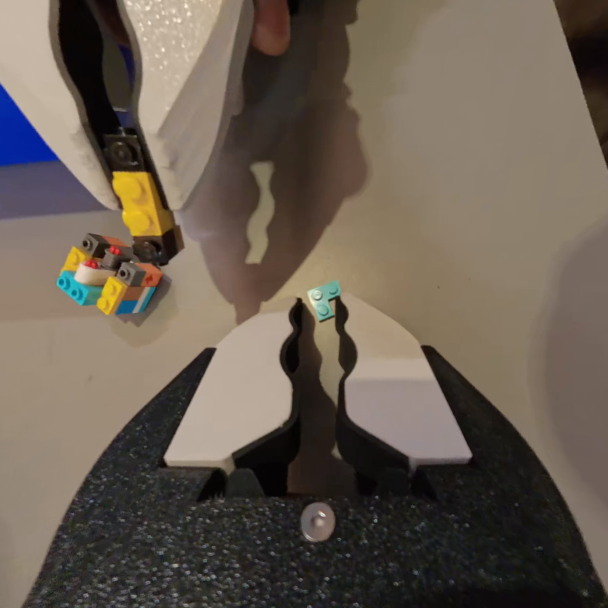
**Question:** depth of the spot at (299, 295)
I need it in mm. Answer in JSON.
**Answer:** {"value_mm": 150}

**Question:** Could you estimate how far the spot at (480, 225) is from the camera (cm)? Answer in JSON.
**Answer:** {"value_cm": 14.5}

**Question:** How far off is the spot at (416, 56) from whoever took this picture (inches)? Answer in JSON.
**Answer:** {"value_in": 6.6}

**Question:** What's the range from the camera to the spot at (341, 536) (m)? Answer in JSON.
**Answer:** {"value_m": 0.046}

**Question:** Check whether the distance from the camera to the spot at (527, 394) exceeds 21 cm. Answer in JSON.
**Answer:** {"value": false}

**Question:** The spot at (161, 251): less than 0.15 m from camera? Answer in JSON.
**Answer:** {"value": true}

